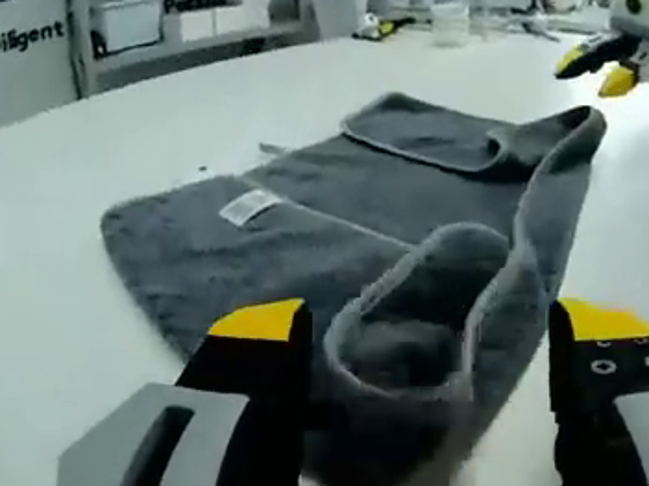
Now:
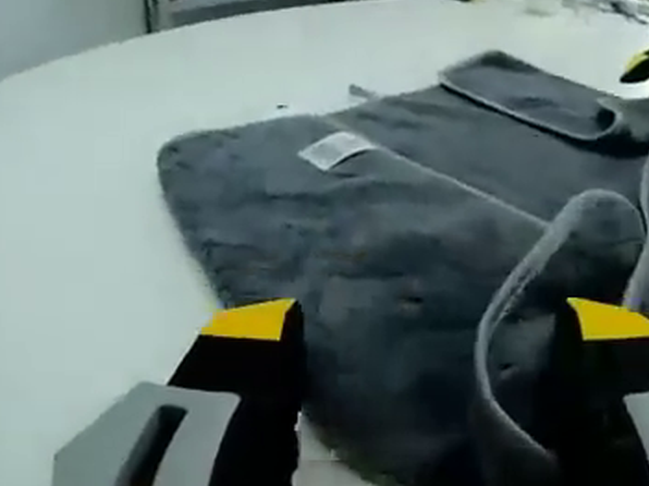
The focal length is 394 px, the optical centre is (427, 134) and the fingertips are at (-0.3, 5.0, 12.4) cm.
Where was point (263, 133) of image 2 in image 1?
[188, 196]
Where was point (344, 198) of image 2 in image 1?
[257, 248]
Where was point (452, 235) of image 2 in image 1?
[346, 269]
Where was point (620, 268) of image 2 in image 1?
[480, 280]
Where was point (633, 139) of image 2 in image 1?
[521, 164]
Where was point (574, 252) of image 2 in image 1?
[428, 272]
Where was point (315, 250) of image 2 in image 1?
[235, 295]
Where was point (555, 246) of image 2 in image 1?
[409, 270]
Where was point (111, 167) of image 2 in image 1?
[63, 236]
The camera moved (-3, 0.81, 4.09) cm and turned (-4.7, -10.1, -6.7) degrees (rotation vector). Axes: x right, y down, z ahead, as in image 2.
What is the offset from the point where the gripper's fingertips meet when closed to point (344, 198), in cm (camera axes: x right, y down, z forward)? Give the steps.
Same point in image 1: (257, 248)
Lens distortion: too large to triangulate
Depth by eye ~ 22.3 cm
Right of the camera = (x - centre x) * depth / focal length = (344 - 427) * 22.3 / 394 = -4.7 cm
Down from the camera = (y - centre y) * depth / focal length = (198 - 134) * 22.3 / 394 = 3.6 cm
From the fingertips = (right, down, depth) - fingertips = (-4.7, 3.6, 22.3) - (-0.3, 5.0, 12.4) = (-4.4, -1.4, 9.9) cm
Is that point where the fingertips would close? no
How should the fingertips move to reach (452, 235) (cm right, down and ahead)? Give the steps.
Same point in image 1: (346, 269)
Lens distortion: too large to triangulate
Depth by eye ~ 20.3 cm
Right of the camera = (x - centre x) * depth / focal length = (452 - 427) * 20.3 / 394 = 1.3 cm
Down from the camera = (y - centre y) * depth / focal length = (235 - 134) * 20.3 / 394 = 5.2 cm
From the fingertips = (right, down, depth) - fingertips = (1.3, 5.2, 20.3) - (-0.3, 5.0, 12.4) = (1.6, 0.2, 7.9) cm
Is that point where the fingertips would close? no
